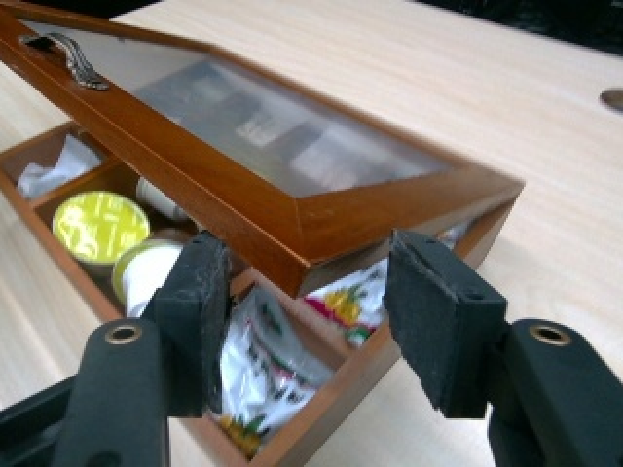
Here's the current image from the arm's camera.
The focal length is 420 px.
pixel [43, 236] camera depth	0.21m.
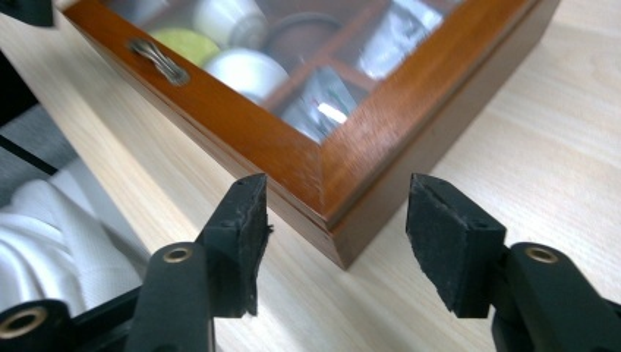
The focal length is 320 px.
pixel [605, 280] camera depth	0.13m.
